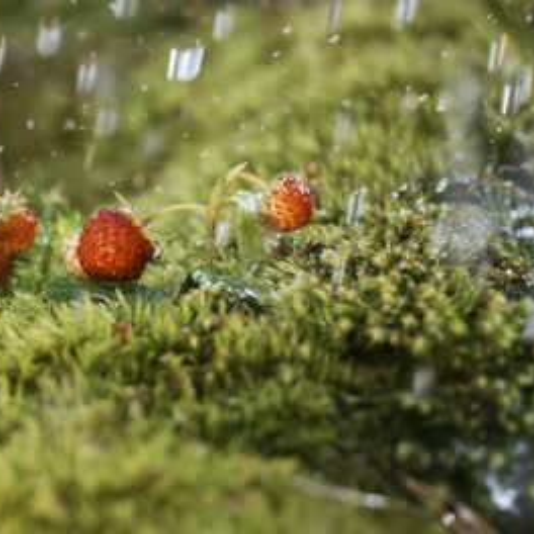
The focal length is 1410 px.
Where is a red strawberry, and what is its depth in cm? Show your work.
Pixel: (114, 247)
Opposite edges: (79, 235), (150, 259)
Size in pixels = √((150 − 79)² + (259 − 235)²) = 75 px
Real size ≈ 1.3 cm
Depth = focal length × real size / size in pixels = 1410 × 1.3 / 75 = 24.4 cm
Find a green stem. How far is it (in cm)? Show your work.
Pixel: (223, 201)
Opposite edges: (207, 253), (245, 164)
Size in pixels = √((245 − 207)² + (253 − 164)²) = 97 px
Real size ≈ 1.7 cm
Depth = focal length × real size / size in pixels = 1410 × 1.7 / 97 = 24.7 cm
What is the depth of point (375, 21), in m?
0.34
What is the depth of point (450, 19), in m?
0.33
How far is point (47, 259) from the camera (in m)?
0.28
